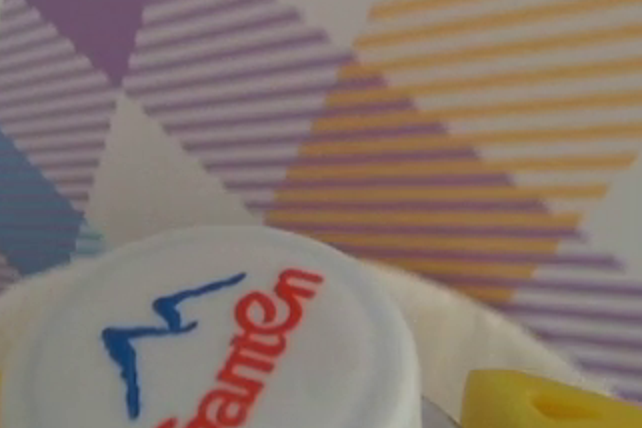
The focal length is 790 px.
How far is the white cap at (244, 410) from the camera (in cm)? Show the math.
Physical size ≈ 3.7 cm
Edge pixels: (1, 410), (419, 410)
Apparent size = 419 − 1 = 418 px
Distance = focal length × physical size ÷ apparent size = 790 × 3.7 ÷ 418 = 7.0 cm
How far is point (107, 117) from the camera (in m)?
0.360
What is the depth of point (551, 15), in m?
0.213
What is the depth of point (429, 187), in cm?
25.7
